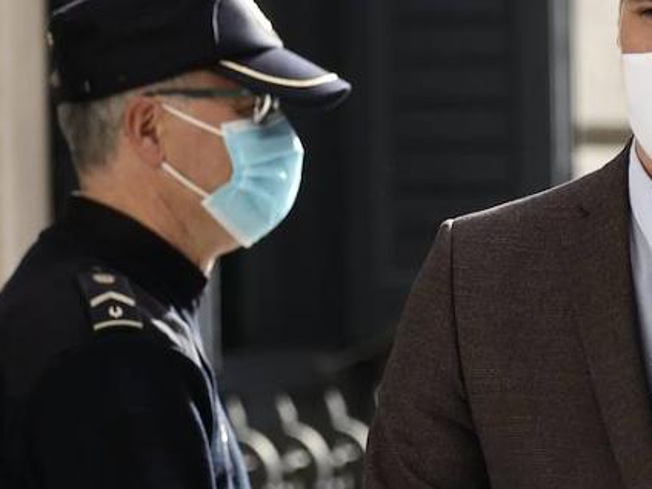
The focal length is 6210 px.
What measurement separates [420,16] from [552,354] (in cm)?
776

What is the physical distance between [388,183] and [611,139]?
2.96ft

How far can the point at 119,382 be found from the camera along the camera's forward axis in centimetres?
712

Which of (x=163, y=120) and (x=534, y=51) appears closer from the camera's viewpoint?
(x=163, y=120)

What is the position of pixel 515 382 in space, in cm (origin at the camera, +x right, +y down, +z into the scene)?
(17, 12, 561)

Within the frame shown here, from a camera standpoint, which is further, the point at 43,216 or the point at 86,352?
the point at 43,216

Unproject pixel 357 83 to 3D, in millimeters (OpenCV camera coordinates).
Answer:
(68, -348, 13478)

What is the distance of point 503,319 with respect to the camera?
223 inches

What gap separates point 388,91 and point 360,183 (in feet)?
0.73

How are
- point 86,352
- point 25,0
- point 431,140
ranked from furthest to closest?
point 431,140, point 25,0, point 86,352

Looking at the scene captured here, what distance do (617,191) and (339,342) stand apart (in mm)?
7829

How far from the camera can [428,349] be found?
18.7 feet

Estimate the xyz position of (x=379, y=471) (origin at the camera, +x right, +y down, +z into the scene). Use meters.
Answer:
(0.05, 0.21, 5.72)

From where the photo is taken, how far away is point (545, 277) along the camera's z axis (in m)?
5.68

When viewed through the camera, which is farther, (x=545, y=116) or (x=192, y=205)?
(x=545, y=116)

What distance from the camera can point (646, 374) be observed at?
5.59 m

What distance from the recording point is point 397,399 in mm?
5715

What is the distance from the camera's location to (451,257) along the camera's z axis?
577 centimetres

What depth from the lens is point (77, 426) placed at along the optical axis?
278 inches

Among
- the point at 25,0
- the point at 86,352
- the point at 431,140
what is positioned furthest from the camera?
the point at 431,140

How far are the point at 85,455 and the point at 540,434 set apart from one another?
1544 millimetres

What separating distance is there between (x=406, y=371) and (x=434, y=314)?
58 millimetres

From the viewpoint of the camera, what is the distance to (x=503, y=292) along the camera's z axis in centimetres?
570
